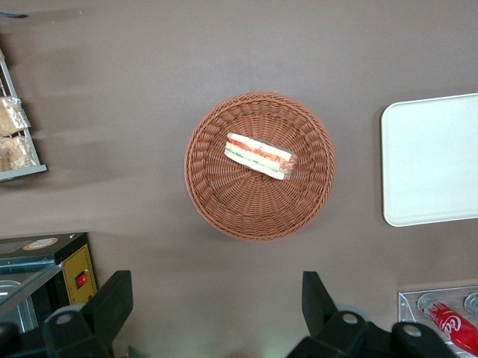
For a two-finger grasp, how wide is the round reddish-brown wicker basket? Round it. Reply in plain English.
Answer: 0.29m wide.
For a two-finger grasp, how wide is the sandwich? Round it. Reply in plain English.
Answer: 0.05m wide.
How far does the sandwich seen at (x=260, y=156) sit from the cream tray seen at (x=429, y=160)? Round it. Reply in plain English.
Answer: 0.38m or so.
